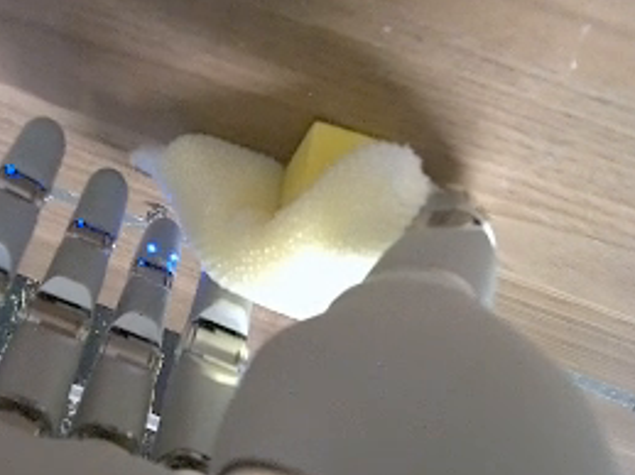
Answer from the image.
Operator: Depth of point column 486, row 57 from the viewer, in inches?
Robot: about 3.6 inches
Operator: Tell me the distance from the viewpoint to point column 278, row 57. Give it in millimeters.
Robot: about 102 millimeters
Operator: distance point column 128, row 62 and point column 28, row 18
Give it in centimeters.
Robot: about 2.3 centimeters
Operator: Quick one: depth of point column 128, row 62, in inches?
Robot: about 4.4 inches
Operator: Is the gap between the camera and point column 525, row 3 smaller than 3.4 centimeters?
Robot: no
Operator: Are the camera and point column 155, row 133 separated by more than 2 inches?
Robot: yes
